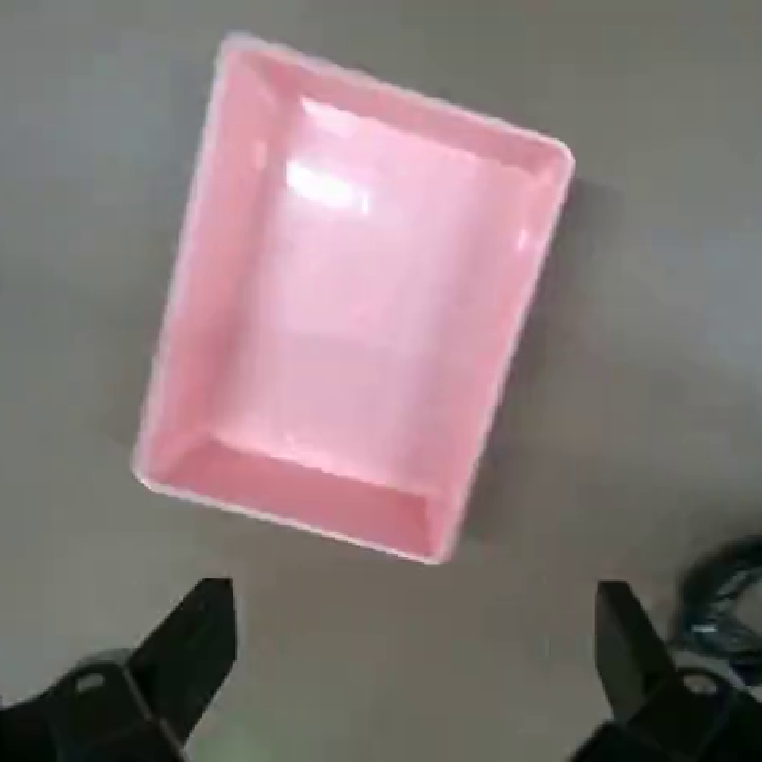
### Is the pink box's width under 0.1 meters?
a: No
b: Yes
a: No

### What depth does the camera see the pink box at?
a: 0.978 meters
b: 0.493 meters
b: 0.493 meters

